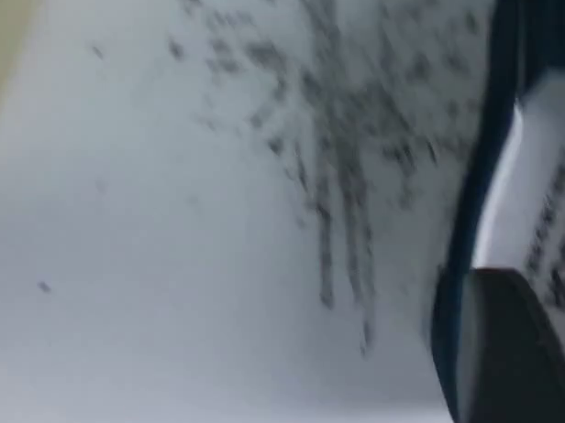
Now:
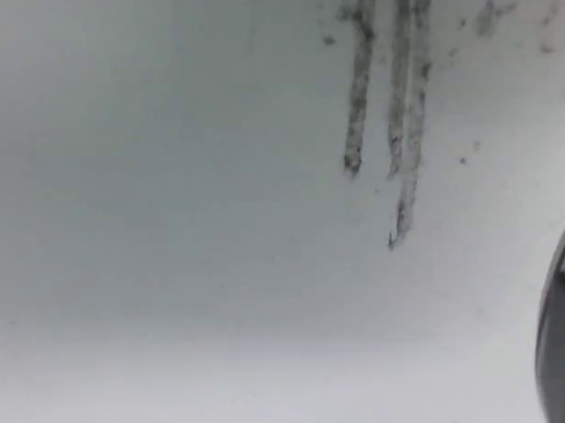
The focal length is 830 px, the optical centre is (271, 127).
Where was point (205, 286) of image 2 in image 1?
[242, 392]
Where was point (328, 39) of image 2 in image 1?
[300, 223]
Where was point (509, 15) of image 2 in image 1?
[419, 195]
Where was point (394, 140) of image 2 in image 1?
[354, 282]
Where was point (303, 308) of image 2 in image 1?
[310, 402]
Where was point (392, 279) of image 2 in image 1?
[368, 377]
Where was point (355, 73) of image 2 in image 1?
[324, 242]
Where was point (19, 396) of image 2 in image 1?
out of view
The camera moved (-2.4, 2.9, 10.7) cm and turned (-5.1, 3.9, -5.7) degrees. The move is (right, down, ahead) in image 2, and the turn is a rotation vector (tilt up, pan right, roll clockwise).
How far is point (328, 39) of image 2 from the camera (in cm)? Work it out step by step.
Same point in image 1: (300, 223)
Lens distortion: small
With the camera's turn undone = (300, 223) rotated by (5.1, -3.9, 5.7) degrees = (238, 148)
Parallax in y = 148 - 39 = 109 px
Pixels from centre = 148 - 127 = 21 px
Depth = (focal length · move down - pixels from centre · move ahead) / parallax = (830 · 2.9 - 21 · 10.7) / 109 = (2407 - 224.7) / 109 = 2182.3 / 109 = 20.0 cm
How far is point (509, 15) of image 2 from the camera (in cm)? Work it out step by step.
Same point in image 1: (419, 195)
Lens distortion: small
With the camera's turn undone = (419, 195) rotated by (5.1, -3.9, 5.7) degrees = (357, 132)
Parallax in x = 357 - 509 = -152 px
Pixels from centre = 357 - 271 = 86 px
Depth = (focal length · move right - pixels from centre · move ahead) / parallax = (830 · (-2.4) - 86 · 10.7) / (-152) = (-1992 - 920.2) / (-152) = -2912.2 / (-152) = 19.2 cm
